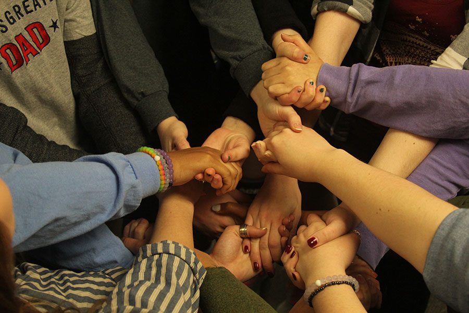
How far from the camera would you say the black beaded bracelet at (326,286) is?
823 mm

How far from the camera would you say the beaded bracelet at (327,284) is?
823 mm

How far from the camera would you say pixel (111,14) is?
1062 mm

How far from the camera would you say the rainbow beaded bracelet at (161,166) is?
898 mm

How far from the camera would you say pixel (263,53) is?
1040 mm

How far from the camera would you say pixel (275,68) is?
977 mm

